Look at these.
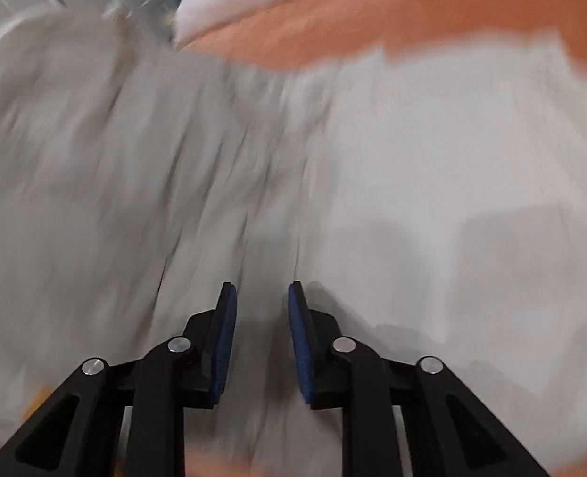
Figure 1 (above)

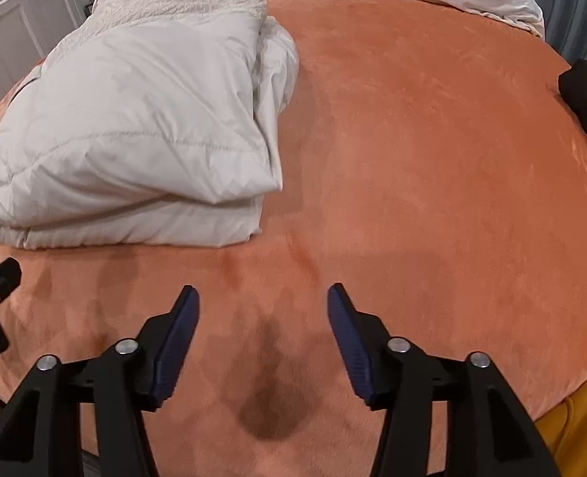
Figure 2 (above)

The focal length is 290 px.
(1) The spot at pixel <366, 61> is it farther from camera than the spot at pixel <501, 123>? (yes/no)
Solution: Yes.
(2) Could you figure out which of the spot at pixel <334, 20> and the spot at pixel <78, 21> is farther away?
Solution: spot at pixel <78, 21>
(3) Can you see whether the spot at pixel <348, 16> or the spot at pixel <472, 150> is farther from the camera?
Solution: spot at pixel <348, 16>
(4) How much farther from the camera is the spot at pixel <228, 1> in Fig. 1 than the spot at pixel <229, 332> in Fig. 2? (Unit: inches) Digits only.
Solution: 21.1
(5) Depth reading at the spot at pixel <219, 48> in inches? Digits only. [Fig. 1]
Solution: 24.3
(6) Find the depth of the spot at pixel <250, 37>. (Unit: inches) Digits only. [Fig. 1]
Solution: 21.7
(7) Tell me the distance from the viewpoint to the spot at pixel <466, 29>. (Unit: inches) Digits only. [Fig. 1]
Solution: 10.1
